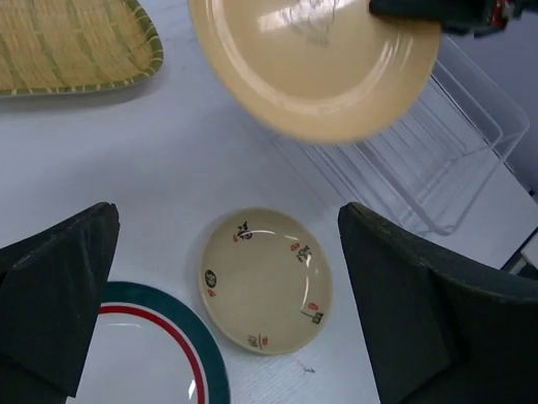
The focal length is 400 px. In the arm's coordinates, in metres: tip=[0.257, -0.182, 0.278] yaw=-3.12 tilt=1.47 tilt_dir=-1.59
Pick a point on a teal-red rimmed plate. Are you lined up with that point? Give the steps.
Teal-red rimmed plate: pixel (148, 359)
Where the gripper would land, going straight down: (137, 333)
Error right in the image ≈ 0.013 m
Error up in the image ≈ -0.021 m
Image right, in the arm's axes = (cos(yaw), sin(yaw)) = (cos(-3.12), sin(-3.12)) = (-1.000, -0.022)
Image up, in the arm's axes = (-sin(yaw), cos(yaw)) = (0.022, -1.000)
Move = error right × image right + error up × image up = 0.013 × (-1.000, -0.022) + (-0.021) × (0.022, -1.000) = (-0.013, 0.021) m
Target = tip + move = (0.257, -0.182) + (-0.013, 0.021) = (0.244, -0.161) m
Length of the move = √((-0.013)² + 0.021²) = 0.025 m
Lined up (within 0.02 m)? 0.025 ≥ 0.02, so no
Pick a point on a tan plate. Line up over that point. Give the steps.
Tan plate: pixel (313, 12)
Where the gripper would land, going straight down: (137, 333)
Error right in the image ≈ 0.073 m
Error up in the image ≈ 0.183 m
Image right, in the arm's axes = (cos(yaw), sin(yaw)) = (cos(-3.12), sin(-3.12)) = (-1.000, -0.022)
Image up, in the arm's axes = (-sin(yaw), cos(yaw)) = (0.022, -1.000)
Move = error right × image right + error up × image up = 0.073 × (-1.000, -0.022) + 0.183 × (0.022, -1.000) = (-0.069, -0.185) m
Target = tip + move = (0.257, -0.182) + (-0.069, -0.185) = (0.188, -0.367) m
Length of the move = √((-0.069)² + (-0.185)²) = 0.197 m
Already lined up (within 0.02 m)? 0.197 ≥ 0.02, so no
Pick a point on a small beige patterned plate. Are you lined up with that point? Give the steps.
Small beige patterned plate: pixel (267, 280)
Where the gripper would land, going straight down: (137, 333)
Error right in the image ≈ 0.128 m
Error up in the image ≈ 0.059 m
Image right, in the arm's axes = (cos(yaw), sin(yaw)) = (cos(-3.12), sin(-3.12)) = (-1.000, -0.022)
Image up, in the arm's axes = (-sin(yaw), cos(yaw)) = (0.022, -1.000)
Move = error right × image right + error up × image up = 0.128 × (-1.000, -0.022) + 0.059 × (0.022, -1.000) = (-0.127, -0.062) m
Target = tip + move = (0.257, -0.182) + (-0.127, -0.062) = (0.130, -0.244) m
Length of the move = √((-0.127)² + (-0.062)²) = 0.141 m
Lined up (within 0.02 m)? 0.141 ≥ 0.02, so no
